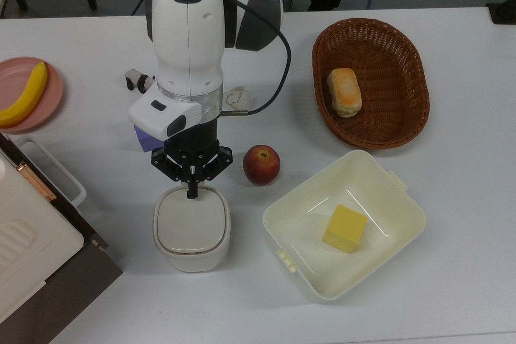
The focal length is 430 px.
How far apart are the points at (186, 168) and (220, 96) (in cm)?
14.3
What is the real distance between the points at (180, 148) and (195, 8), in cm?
20.9
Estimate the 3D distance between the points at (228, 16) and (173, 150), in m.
0.209
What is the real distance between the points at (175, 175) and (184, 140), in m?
0.098
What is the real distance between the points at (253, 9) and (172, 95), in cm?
15.4
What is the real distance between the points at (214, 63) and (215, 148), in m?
0.158
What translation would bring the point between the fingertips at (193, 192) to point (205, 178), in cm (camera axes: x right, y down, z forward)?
2.4, -2.5, -3.3
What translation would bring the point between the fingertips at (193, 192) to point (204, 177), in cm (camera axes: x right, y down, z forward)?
2.3, -2.6, -3.3
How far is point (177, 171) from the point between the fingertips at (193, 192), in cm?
6.0
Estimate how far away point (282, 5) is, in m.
0.572
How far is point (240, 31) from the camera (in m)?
0.564
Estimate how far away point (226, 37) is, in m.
0.575
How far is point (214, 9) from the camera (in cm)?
47.2
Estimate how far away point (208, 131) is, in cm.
59.6
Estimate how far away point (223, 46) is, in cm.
51.9
